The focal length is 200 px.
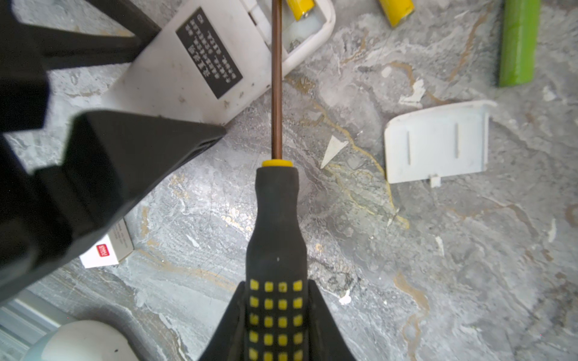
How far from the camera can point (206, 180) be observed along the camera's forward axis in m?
0.134

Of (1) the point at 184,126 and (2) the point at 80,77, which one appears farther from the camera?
(2) the point at 80,77

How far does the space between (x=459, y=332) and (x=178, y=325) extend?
7.82 inches

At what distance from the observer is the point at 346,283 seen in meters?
0.133

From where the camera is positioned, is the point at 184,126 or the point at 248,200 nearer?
the point at 184,126

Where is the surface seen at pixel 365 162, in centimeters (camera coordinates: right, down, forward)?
(5.2, -0.8, 11.7)

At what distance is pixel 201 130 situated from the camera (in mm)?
88

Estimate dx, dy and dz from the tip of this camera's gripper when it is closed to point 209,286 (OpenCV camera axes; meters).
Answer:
(-0.047, 0.026, 0.056)

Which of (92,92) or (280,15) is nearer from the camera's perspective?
(280,15)

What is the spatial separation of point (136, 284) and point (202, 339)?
66mm

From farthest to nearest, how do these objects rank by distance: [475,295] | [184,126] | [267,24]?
[475,295] > [267,24] > [184,126]

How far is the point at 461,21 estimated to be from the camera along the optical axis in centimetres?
9.8

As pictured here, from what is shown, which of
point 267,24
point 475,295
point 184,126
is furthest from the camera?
point 475,295

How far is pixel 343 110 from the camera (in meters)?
0.113

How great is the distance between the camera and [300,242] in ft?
0.245

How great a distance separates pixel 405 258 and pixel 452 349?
68 mm

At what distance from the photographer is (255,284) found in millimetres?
69

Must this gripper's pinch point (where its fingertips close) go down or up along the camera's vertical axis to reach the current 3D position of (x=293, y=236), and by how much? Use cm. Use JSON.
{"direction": "up", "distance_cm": 3.0}

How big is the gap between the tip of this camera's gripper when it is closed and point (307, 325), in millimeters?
31

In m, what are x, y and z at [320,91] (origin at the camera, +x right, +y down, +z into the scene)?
(0.025, -0.045, 0.113)

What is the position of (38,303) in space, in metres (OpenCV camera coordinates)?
(-0.216, 0.108, 0.184)

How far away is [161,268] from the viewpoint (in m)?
0.153

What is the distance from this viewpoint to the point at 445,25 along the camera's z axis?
9.9 centimetres

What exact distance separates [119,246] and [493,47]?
24.3 centimetres

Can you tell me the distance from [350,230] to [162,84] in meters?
0.132

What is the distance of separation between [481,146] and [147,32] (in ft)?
0.590

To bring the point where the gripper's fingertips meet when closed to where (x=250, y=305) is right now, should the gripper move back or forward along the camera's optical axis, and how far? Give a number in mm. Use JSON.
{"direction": "back", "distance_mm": 26}
